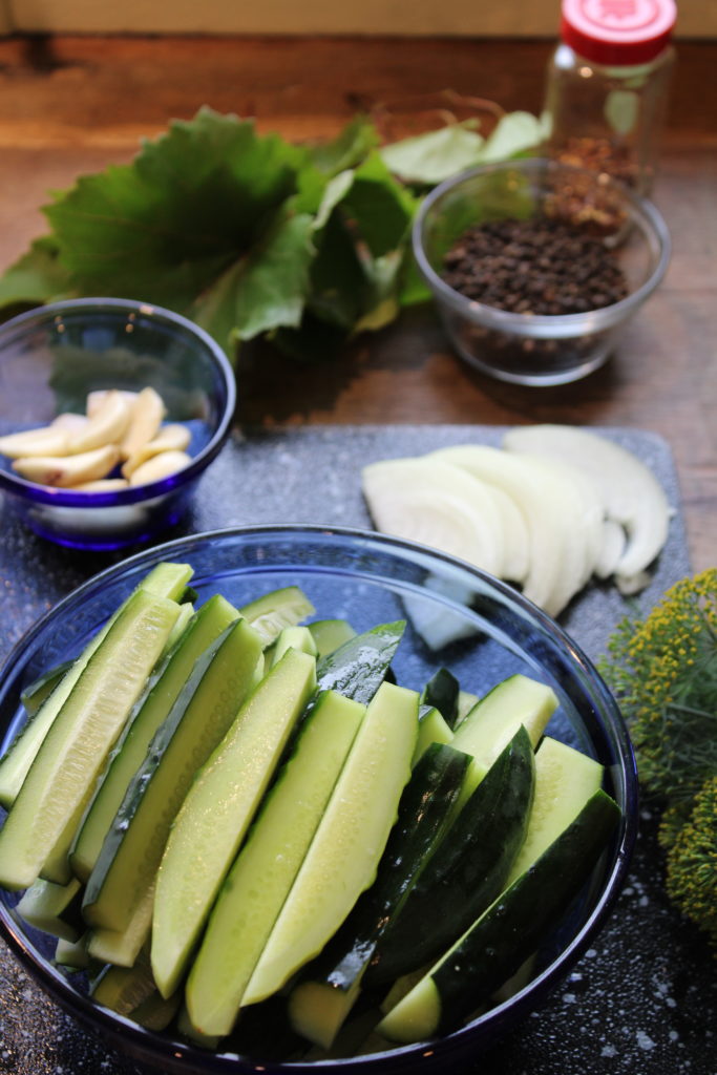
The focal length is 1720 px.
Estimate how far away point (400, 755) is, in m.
0.49
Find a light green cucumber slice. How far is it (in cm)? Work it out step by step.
Location: (223, 814)
Edge pixels: (159, 988), (297, 650)
Size in the image = sqrt((297 - 159)^2 + (988 - 650)^2) = 365 px
Physical size: about 10.2 cm
Distance = focal length * physical size / size in the image = 1720 * 10.2 / 365 = 48.1 cm
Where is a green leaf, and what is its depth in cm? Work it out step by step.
Location: (174, 210)
Edge pixels: (64, 266), (295, 147)
Size in the image = sqrt((295 - 64)^2 + (266 - 147)^2) = 260 px
Physical size: about 10.6 cm
Distance = focal length * physical size / size in the image = 1720 * 10.6 / 260 = 70.1 cm
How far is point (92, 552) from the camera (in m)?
0.64
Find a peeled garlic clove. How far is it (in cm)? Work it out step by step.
Location: (68, 466)
Edge pixels: (17, 473), (119, 460)
Size in the image = sqrt((119 - 17)^2 + (473 - 460)^2) = 103 px
Physical size: about 3.8 cm
Distance = focal length * physical size / size in the image = 1720 * 3.8 / 103 = 63.5 cm
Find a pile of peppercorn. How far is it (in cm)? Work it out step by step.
Location: (534, 267)
Edge pixels: (446, 258), (625, 279)
Size in the image = sqrt((625 - 446)^2 + (279 - 258)^2) = 180 px
Physical size: about 7.5 cm
Distance = focal length * physical size / size in the image = 1720 * 7.5 / 180 = 71.7 cm
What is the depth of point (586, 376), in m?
0.73
